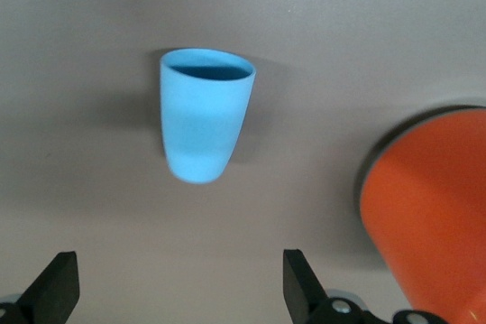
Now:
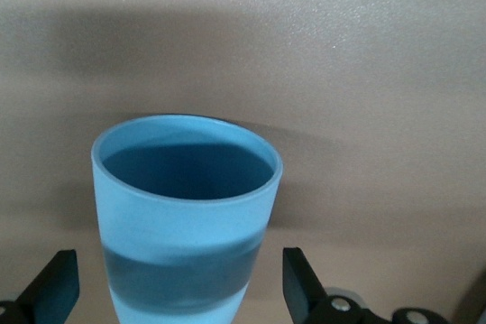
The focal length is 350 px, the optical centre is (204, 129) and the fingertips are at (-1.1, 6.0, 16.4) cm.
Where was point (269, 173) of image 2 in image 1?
[248, 74]
